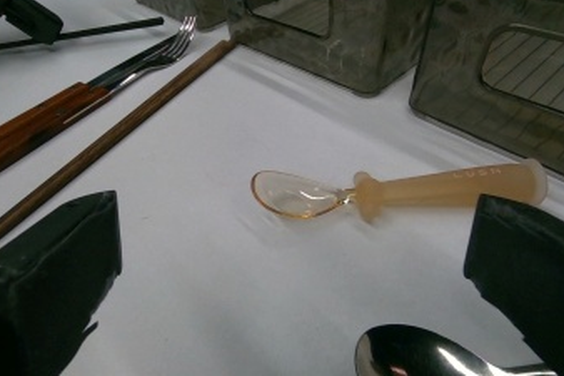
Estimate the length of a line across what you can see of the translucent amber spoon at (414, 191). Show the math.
Actual size ≈ 12.8 cm
Opposite edges: (258, 199), (546, 186)
Size in the image = √((546 - 258)² + (199 - 186)²) = 288 px
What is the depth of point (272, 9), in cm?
25.4
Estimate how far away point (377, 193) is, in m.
0.169
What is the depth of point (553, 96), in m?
0.211
